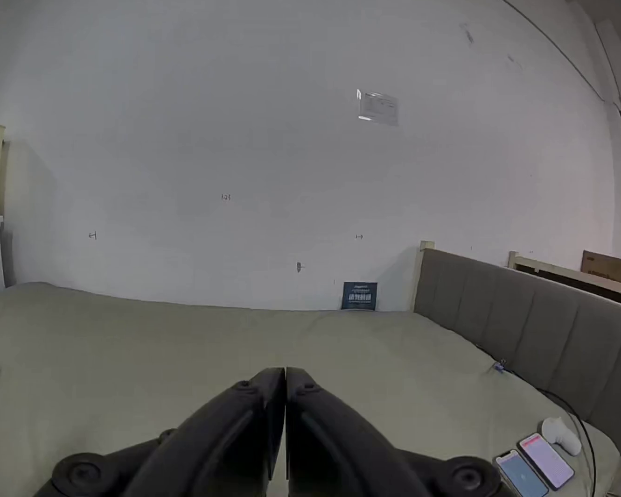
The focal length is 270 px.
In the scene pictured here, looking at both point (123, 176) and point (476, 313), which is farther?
point (123, 176)

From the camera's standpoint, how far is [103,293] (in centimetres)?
97.5

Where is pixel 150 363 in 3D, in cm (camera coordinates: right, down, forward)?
(-40.5, 29.6, 55.1)

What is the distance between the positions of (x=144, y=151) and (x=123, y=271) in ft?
1.787

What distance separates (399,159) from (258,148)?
67.4 cm

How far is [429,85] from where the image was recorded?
1.204 meters

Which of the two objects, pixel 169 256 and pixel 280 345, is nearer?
pixel 280 345

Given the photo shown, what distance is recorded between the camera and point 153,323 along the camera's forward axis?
79.1 centimetres

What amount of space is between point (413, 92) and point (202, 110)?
1.053m

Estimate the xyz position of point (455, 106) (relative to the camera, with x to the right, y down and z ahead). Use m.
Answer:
(0.854, -0.811, 1.254)

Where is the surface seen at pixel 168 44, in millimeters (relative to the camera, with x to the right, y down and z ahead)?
(-638, -978, 886)

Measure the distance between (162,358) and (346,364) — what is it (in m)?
0.509

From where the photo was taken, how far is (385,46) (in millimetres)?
1122

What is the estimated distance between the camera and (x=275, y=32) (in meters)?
0.996

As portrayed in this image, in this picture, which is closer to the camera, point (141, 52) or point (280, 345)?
point (280, 345)

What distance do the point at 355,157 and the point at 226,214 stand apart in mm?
630

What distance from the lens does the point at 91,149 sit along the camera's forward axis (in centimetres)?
87.8

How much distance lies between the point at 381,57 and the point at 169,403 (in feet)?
5.348

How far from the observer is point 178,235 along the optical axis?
103.2 cm

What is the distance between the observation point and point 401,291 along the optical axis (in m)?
1.303

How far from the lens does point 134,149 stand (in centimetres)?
93.5
